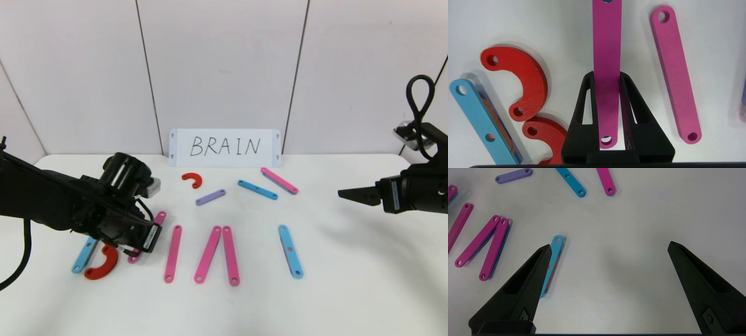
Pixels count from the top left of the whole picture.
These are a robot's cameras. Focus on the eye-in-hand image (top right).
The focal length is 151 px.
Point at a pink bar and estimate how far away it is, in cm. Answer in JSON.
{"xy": [606, 69], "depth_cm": 11.3}
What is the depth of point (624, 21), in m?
0.124
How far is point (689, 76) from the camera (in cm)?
13.4
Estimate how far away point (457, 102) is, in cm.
13.3
